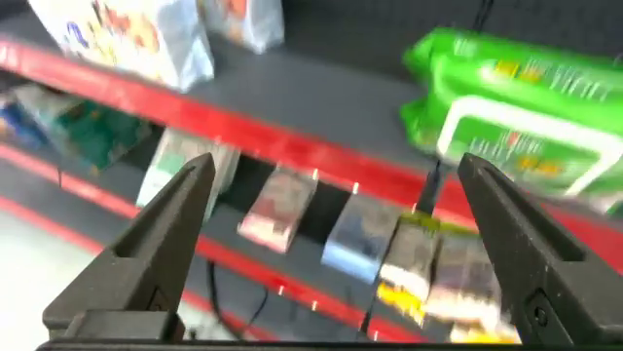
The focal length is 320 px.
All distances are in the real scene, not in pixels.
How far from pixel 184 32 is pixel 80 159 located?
2.167ft

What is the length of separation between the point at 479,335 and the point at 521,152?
0.458m

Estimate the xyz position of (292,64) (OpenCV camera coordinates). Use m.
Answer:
(-0.024, -0.148, 0.439)

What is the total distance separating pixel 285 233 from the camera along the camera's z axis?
2.267 ft

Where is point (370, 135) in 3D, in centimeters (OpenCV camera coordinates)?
(6.3, -4.1, 33.9)

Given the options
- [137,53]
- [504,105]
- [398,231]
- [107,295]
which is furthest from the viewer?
[398,231]

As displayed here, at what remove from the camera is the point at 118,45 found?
0.385m

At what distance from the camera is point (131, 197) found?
0.788 meters

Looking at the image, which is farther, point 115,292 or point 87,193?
point 87,193

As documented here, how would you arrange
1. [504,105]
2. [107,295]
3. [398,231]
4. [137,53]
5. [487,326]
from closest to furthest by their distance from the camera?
1. [107,295]
2. [504,105]
3. [137,53]
4. [487,326]
5. [398,231]

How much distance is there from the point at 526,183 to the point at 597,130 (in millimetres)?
66

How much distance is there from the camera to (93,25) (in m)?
0.380

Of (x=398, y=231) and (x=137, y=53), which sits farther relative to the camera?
(x=398, y=231)

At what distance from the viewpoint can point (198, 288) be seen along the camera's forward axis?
3.394ft

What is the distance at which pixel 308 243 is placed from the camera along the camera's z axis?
0.721m

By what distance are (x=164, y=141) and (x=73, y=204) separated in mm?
658

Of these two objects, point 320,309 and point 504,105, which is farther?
point 320,309

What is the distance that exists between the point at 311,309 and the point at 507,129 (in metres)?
0.880

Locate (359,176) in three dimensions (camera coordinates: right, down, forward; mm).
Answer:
(50, 3, 326)

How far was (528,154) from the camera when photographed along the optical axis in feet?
0.807

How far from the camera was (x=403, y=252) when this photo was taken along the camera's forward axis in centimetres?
67.0

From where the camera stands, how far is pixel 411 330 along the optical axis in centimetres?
60.8

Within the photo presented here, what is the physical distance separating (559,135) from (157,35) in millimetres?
380
